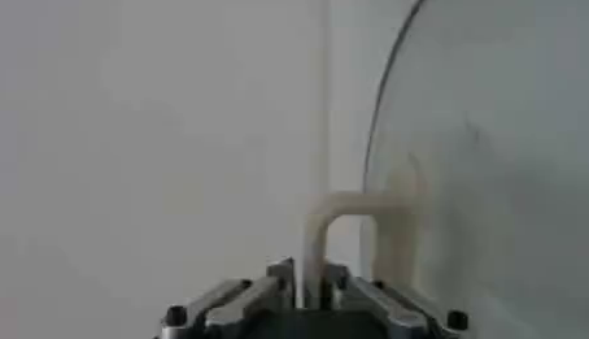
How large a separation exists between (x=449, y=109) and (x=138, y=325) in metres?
0.443

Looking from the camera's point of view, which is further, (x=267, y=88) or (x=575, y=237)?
(x=267, y=88)

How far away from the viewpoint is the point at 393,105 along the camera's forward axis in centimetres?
27.6

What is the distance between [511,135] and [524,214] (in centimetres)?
3.0

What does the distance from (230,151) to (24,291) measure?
27.9 centimetres

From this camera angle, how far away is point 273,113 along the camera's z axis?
0.452m

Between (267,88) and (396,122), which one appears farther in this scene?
(267,88)

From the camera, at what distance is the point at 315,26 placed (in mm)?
433

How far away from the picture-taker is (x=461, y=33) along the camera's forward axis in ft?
0.633

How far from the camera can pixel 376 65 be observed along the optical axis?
0.307 metres

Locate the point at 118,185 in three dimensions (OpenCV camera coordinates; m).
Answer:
(-0.186, 0.016, 0.449)

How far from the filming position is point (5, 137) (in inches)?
16.42

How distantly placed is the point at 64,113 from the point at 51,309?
8.93 inches

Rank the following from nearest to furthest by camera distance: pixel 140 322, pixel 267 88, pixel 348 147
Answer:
pixel 348 147, pixel 267 88, pixel 140 322

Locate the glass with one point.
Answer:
[546, 144]

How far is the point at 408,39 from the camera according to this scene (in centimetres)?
24.7

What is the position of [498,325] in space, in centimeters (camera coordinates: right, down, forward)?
(8.5, 6.5, 18.0)

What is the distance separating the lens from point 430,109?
0.229m
